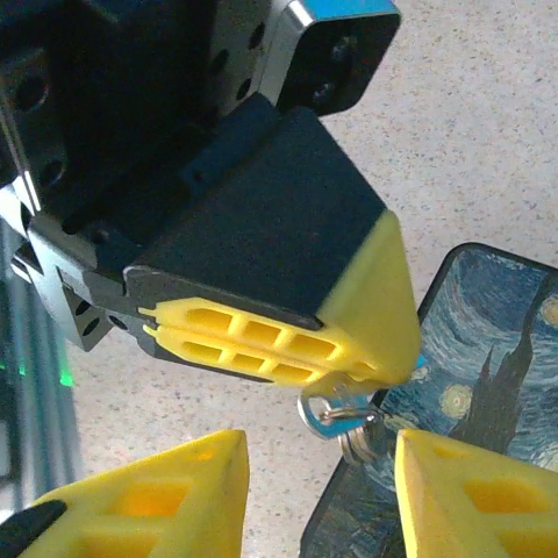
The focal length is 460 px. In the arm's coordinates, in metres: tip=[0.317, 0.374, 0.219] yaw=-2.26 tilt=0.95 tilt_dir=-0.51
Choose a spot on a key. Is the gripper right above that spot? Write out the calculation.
Key: at (340, 416)
Spot straight below the gripper: (389, 484)
Offset right in the image ≈ 0.002 m
Offset up in the image ≈ 0.009 m
Image right, in the arm's axes = (cos(yaw), sin(yaw)) = (cos(-2.26), sin(-2.26)) = (-0.636, -0.772)
Image up, in the arm's axes = (-sin(yaw), cos(yaw)) = (0.772, -0.636)
Move = offset right × image right + offset up × image up = 0.002 × (-0.636, -0.772) + 0.009 × (0.772, -0.636) = (0.006, -0.007) m
New position = tip + move = (0.317, 0.374) + (0.006, -0.007) = (0.323, 0.367) m
Distance to move = √(0.006² + (-0.007)²) = 0.009 m
Lined up (within 0.02 m)? 0.009 < 0.02, so yes
